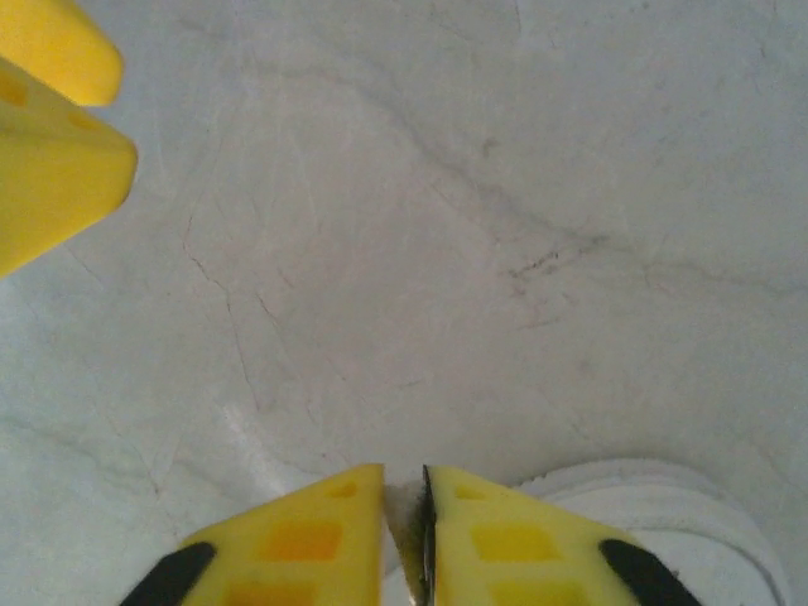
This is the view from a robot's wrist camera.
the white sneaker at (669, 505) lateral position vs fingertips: 7.8 centimeters right
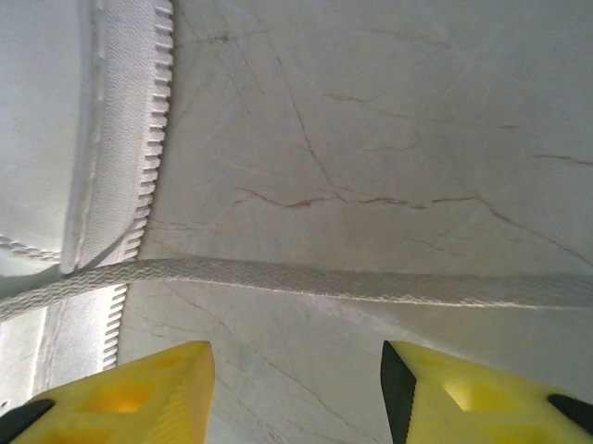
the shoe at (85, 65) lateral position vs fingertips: 5.8 centimeters left
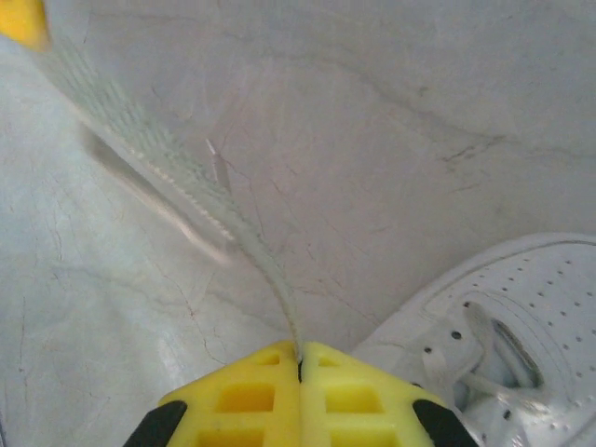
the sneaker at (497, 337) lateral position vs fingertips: 7.8 centimeters right
